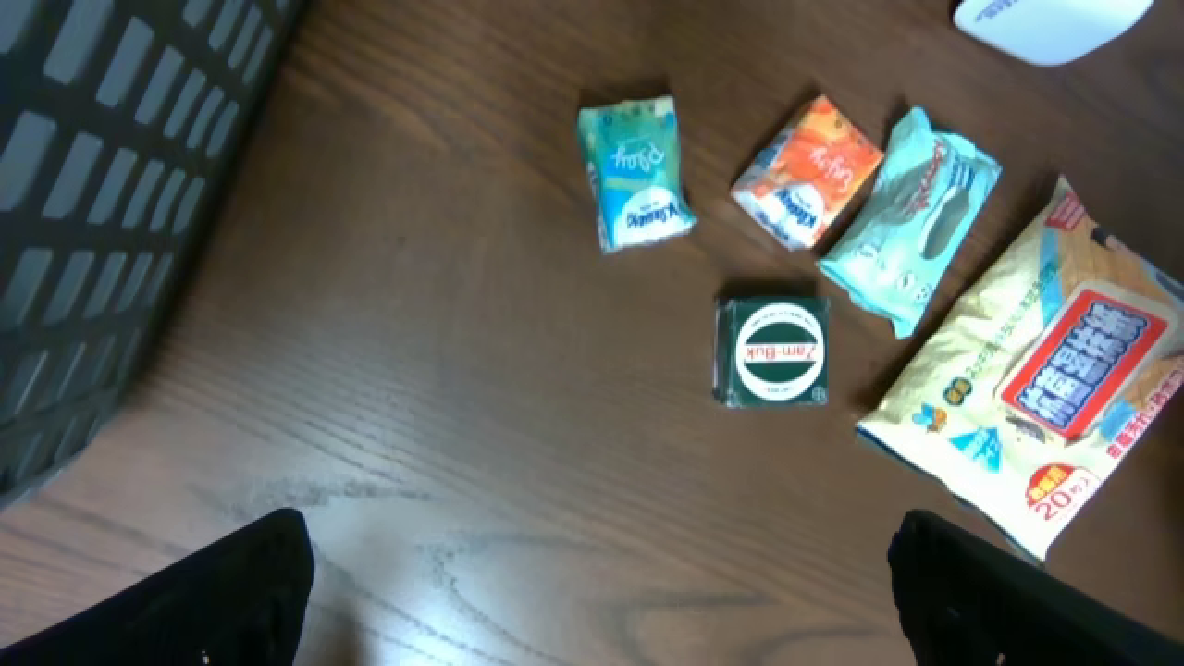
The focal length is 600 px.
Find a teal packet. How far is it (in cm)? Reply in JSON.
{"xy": [890, 258], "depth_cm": 34.0}
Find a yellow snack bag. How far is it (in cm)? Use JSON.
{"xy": [1025, 398], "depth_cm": 34.5}
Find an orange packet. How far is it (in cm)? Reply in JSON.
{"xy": [803, 178], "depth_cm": 33.1}
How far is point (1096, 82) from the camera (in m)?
0.402
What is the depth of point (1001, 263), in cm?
37.3
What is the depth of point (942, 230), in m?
0.339
